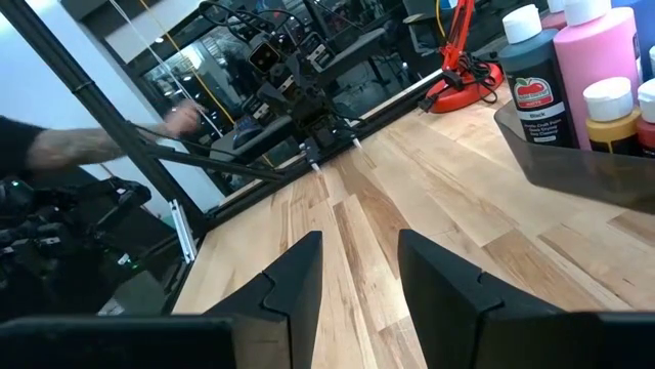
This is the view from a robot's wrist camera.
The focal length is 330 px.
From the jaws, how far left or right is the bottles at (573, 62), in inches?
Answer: 7.1 inches right to line up with the bottles at (573, 62).
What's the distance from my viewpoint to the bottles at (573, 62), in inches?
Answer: I'd estimate 10.3 inches.
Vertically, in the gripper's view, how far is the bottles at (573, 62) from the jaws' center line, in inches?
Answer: About 2.2 inches up.
